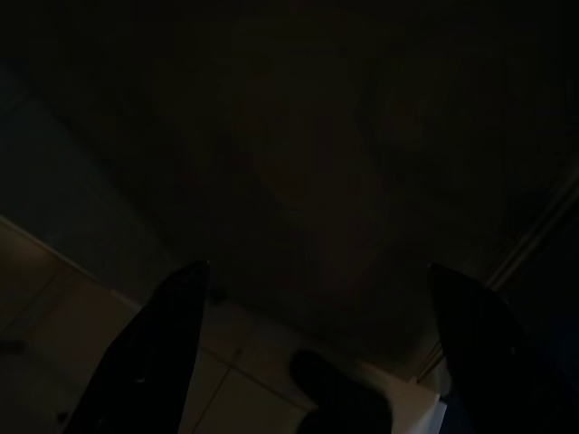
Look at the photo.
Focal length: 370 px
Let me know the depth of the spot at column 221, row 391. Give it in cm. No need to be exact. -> 60 centimetres.
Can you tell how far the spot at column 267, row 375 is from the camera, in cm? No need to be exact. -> 61 centimetres.
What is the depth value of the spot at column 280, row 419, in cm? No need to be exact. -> 57 centimetres.
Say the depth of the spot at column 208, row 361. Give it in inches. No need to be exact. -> 25 inches.
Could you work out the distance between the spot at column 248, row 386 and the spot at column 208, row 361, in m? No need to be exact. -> 0.08 metres.
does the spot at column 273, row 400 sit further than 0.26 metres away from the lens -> Yes.
